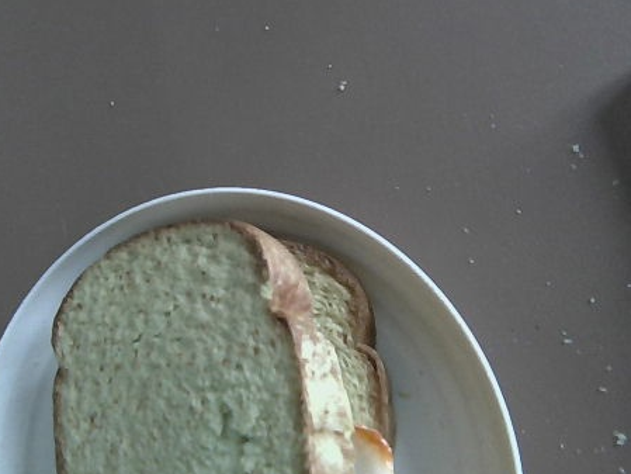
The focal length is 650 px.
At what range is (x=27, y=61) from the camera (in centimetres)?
30.5

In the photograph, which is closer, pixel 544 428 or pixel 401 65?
pixel 544 428

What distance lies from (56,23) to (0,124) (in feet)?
0.18

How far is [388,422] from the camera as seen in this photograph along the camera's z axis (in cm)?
21.1

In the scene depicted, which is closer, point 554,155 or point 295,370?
point 295,370

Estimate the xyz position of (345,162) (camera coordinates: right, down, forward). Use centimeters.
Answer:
(1.1, -2.9, 25.1)

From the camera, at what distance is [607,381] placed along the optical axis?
213mm

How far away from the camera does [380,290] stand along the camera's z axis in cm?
22.3

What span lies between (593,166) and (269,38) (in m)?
0.13

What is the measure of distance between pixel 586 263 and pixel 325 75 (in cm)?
11.9

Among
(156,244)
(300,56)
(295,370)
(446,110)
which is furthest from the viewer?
(300,56)

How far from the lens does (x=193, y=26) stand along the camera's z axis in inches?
11.04

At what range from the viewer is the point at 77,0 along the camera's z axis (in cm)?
30.2

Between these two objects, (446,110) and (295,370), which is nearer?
(295,370)

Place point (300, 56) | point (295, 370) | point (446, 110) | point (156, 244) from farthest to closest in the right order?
1. point (300, 56)
2. point (446, 110)
3. point (156, 244)
4. point (295, 370)

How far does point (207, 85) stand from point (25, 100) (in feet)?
0.31

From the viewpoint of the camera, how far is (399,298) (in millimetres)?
220

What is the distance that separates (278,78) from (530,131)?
3.91 inches

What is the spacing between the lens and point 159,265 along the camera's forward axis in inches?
8.17

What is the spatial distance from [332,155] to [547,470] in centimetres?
13.3

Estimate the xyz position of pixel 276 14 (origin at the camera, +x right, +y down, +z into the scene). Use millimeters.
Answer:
(-16, -92, 270)

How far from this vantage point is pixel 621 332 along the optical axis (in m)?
0.21

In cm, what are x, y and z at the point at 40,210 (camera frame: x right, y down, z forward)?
(-12.5, -1.2, 28.9)
